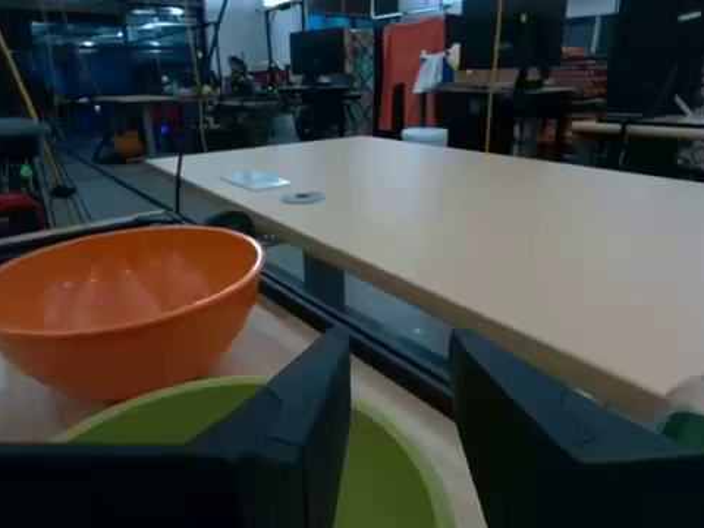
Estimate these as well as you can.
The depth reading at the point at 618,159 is 240 cm.
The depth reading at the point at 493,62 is 265 cm.
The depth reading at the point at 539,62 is 263 cm.
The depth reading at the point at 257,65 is 485 cm.
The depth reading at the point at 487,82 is 283 cm.
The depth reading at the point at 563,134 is 267 cm.
